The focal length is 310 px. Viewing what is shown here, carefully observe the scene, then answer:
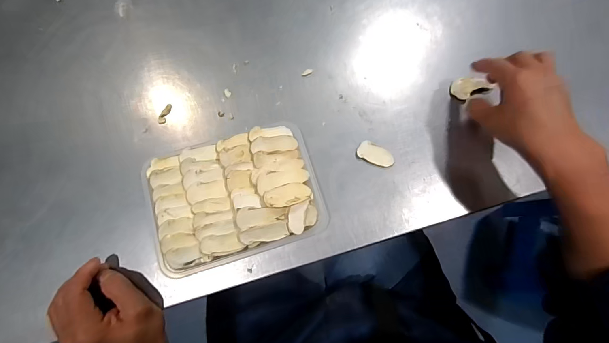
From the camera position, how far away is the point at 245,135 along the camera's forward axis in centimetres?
35.5

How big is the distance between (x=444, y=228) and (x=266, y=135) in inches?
37.44

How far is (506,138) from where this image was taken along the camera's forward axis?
319mm

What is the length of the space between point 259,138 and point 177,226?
0.420 feet

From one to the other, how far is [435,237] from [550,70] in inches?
34.58

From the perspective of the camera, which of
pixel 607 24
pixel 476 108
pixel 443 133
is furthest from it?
pixel 607 24

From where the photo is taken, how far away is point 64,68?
0.404 metres

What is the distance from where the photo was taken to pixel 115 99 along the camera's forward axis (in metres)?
0.410

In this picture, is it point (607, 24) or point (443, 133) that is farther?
point (607, 24)

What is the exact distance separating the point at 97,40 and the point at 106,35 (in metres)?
0.014

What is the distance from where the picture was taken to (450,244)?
1091 mm

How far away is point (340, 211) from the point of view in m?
0.365

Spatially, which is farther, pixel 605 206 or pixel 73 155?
pixel 73 155

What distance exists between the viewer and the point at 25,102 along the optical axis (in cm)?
38.4

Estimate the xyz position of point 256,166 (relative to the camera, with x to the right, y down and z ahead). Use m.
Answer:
(-0.053, -0.006, 0.343)

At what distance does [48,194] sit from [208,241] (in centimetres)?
20.7

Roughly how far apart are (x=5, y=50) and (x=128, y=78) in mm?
152

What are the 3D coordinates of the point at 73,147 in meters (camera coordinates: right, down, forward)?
(-0.285, -0.029, 0.386)

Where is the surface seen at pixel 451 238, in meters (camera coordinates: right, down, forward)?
(0.515, 0.235, 1.095)

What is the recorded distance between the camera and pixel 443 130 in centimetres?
39.0

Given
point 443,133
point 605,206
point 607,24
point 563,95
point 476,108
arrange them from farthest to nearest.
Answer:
point 607,24
point 443,133
point 476,108
point 563,95
point 605,206

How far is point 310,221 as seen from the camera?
0.350 metres

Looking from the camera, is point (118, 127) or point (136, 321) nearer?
point (136, 321)
